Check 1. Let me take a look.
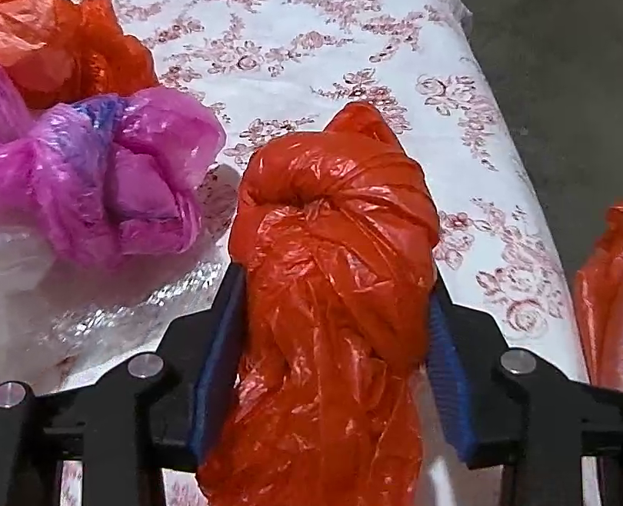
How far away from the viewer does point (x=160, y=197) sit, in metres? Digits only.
0.167

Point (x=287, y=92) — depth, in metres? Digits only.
0.257

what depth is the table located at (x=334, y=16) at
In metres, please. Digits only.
0.301

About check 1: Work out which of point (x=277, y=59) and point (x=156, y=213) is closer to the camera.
point (x=156, y=213)

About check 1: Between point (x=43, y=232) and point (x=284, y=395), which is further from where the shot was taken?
point (x=43, y=232)

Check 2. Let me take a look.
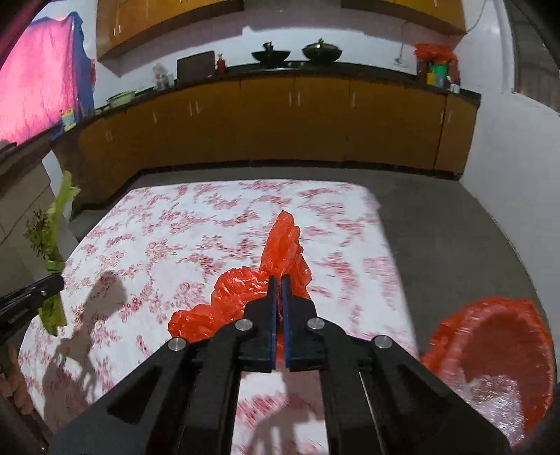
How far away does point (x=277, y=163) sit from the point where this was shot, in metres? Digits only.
1.655

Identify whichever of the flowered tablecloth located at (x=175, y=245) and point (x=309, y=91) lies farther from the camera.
point (x=309, y=91)

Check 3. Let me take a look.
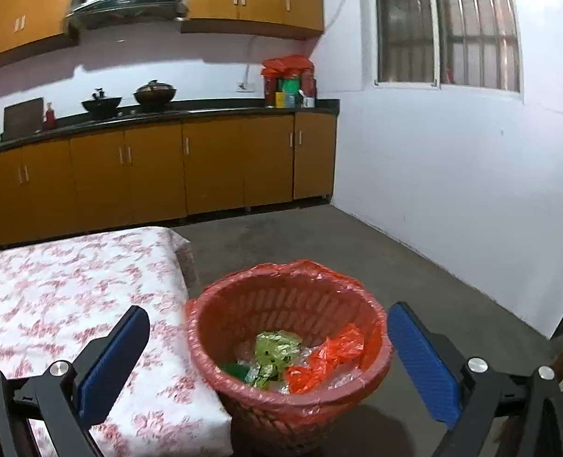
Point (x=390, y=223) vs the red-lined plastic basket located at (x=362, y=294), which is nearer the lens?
red-lined plastic basket located at (x=362, y=294)

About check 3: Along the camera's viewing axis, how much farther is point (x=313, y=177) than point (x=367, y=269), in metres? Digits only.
0.741

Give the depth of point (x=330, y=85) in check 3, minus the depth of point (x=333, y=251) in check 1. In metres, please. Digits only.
1.962

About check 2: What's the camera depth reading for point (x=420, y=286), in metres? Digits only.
0.750

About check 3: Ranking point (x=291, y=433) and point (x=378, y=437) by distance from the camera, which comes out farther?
point (x=378, y=437)

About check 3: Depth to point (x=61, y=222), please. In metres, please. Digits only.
1.485

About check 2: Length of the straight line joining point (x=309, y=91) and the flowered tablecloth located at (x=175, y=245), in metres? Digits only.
1.383

